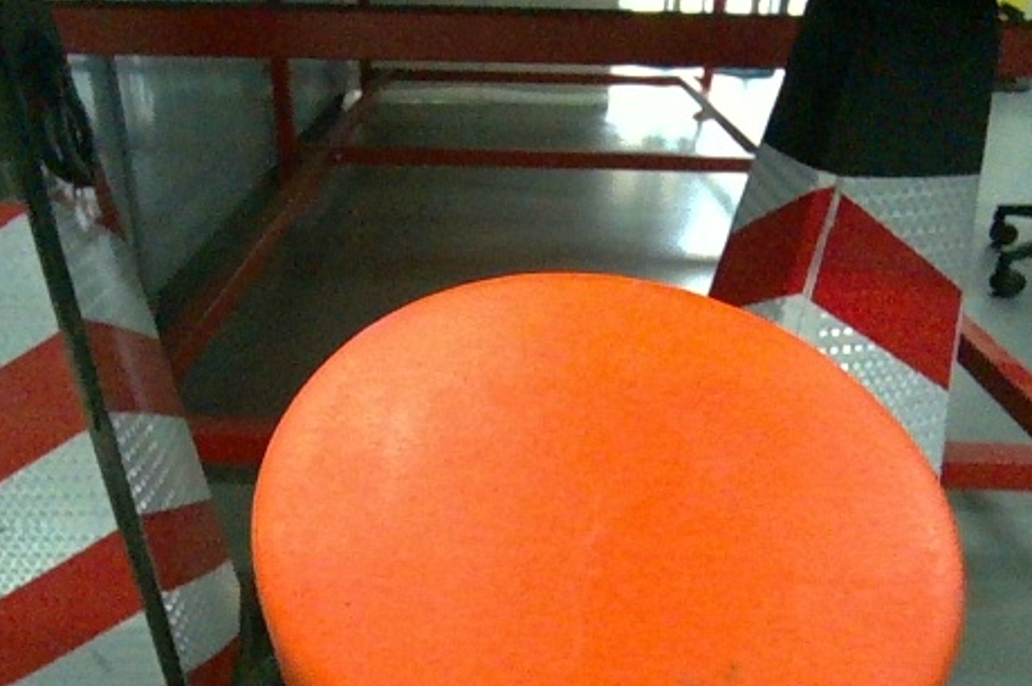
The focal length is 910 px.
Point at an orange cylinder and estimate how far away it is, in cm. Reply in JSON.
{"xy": [606, 622], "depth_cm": 5.9}
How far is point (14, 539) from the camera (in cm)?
57.6
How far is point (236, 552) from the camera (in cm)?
102.7
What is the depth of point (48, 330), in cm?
52.2
